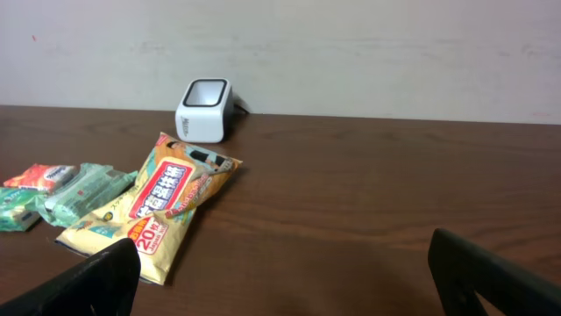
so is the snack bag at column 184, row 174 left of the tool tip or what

Yes

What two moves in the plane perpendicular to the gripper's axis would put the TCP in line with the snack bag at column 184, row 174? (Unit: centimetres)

left by 11.4, down by 9.0

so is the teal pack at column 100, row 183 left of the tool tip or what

Yes

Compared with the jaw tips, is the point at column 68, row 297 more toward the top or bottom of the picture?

Bottom

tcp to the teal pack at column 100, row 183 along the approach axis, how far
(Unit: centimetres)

25.0

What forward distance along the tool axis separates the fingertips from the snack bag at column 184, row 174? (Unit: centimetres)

23.0

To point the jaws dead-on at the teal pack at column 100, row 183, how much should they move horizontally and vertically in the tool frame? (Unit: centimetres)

left by 23.5, down by 11.4

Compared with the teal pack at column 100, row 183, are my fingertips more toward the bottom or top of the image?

Bottom

